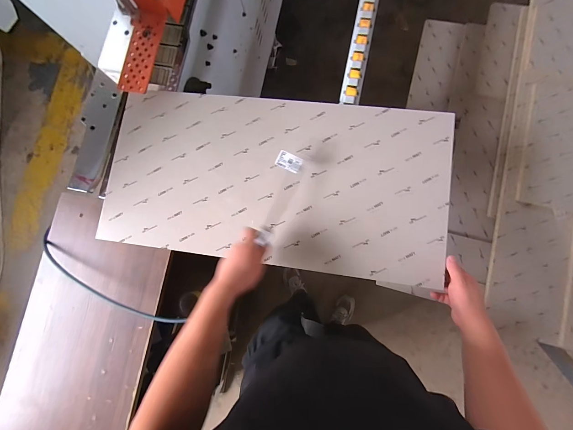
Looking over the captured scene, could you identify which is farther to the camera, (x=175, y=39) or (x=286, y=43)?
(x=286, y=43)

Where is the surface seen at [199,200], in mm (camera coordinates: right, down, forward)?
(-217, -37, 655)

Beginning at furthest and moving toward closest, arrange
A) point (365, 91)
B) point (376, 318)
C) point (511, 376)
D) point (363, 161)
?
1. point (365, 91)
2. point (376, 318)
3. point (363, 161)
4. point (511, 376)

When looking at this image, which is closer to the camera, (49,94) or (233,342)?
(233,342)

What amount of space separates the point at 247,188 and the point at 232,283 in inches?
9.77

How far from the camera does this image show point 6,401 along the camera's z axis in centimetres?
65.9

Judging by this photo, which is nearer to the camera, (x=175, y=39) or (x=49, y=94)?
(x=175, y=39)

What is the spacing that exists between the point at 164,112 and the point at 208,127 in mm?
131

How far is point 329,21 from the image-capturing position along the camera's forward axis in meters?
1.609

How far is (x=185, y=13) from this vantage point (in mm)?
735

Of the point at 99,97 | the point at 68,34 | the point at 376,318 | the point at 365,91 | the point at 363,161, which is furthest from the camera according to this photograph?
the point at 365,91

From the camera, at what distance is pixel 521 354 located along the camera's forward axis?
1.356 m

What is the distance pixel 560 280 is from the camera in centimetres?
84.2

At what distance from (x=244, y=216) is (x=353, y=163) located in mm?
292

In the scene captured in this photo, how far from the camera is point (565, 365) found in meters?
0.871

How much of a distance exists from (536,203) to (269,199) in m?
0.891

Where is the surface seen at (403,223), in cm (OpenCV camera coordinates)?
(26.6, 1.9, 59.9)

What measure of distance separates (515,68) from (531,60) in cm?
6.1

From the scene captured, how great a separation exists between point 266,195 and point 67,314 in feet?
1.980

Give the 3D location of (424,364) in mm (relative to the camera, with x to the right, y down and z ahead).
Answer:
(722, 780, 1370)

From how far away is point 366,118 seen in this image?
2.088 ft

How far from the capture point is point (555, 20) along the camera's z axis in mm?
911

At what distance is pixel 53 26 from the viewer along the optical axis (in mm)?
1071
